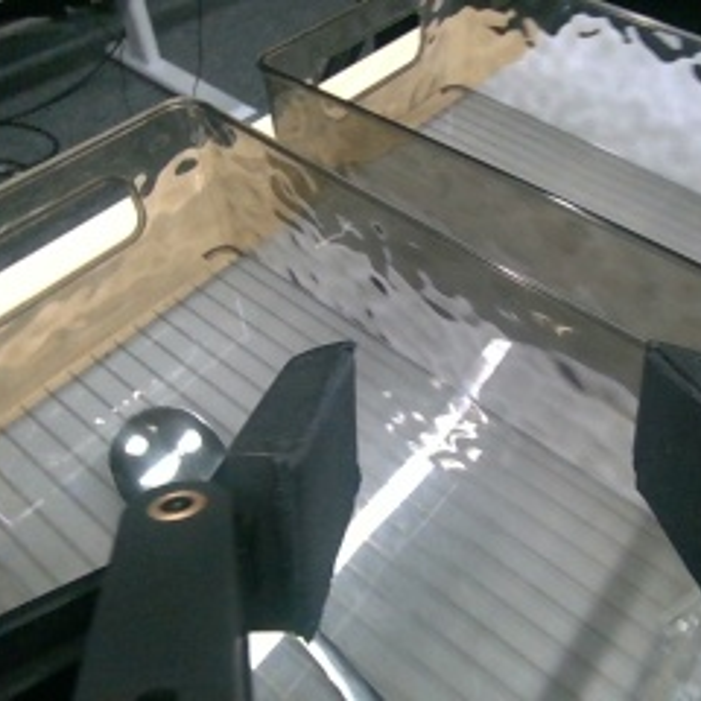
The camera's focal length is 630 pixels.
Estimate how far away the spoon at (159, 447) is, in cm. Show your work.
Physical size: about 3.4 cm
Opposite edges: (109, 460), (214, 435)
Apparent size = sqrt((214 - 109)^2 + (460 - 435)^2) = 108 px
Depth = focal length * physical size / apparent size = 630 * 3.4 / 108 = 19.8 cm
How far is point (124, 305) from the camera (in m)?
0.260
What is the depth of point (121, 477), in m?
0.207
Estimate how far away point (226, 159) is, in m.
0.253
